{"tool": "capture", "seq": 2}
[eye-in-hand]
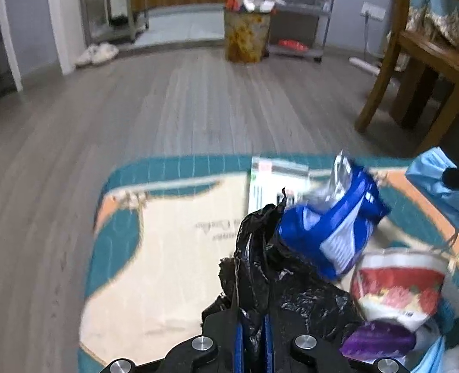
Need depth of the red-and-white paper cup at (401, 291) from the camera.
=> 18.6 centimetres.
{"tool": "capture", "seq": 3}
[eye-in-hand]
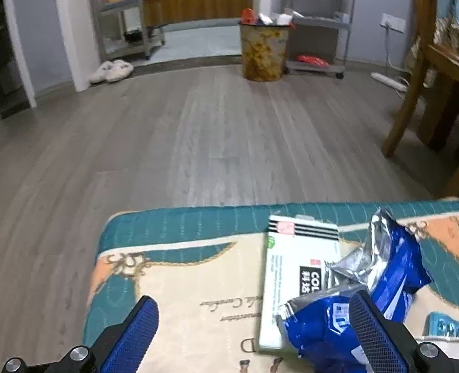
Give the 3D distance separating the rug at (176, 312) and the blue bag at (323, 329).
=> 12.8 centimetres.
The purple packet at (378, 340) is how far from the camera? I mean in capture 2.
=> 16.7 centimetres.
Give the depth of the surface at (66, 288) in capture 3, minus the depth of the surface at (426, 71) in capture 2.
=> -24.0 centimetres.
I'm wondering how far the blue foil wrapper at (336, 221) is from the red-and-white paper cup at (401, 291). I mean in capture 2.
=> 9.0 centimetres.
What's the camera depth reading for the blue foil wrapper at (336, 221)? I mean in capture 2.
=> 21.0 centimetres.
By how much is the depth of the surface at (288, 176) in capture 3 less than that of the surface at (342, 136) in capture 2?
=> 13.2 centimetres.
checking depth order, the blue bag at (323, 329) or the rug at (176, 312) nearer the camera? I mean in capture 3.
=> The blue bag.
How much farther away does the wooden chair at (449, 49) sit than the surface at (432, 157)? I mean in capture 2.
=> 31.6 centimetres.
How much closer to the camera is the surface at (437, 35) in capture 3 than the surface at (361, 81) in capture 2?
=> 64.1 centimetres.
